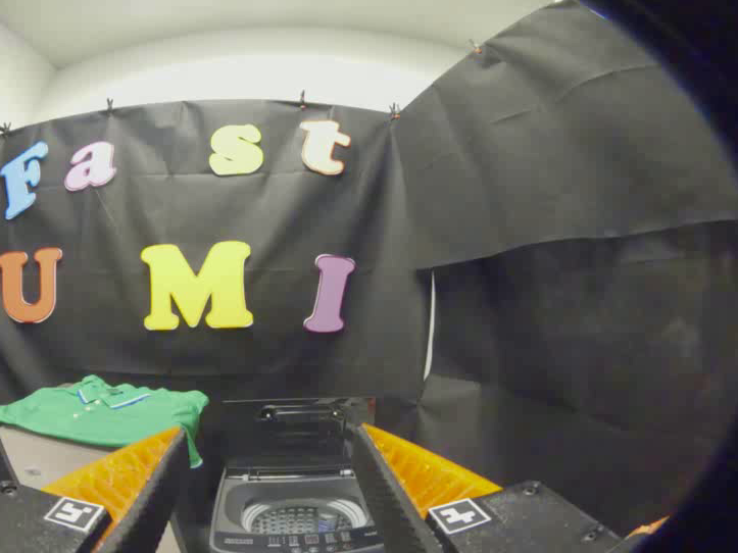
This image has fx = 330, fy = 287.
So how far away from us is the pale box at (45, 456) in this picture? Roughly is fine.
0.23 metres
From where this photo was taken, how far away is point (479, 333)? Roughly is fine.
0.94 metres
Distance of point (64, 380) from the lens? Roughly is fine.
0.72 metres
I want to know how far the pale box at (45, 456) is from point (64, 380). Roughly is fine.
0.75 metres
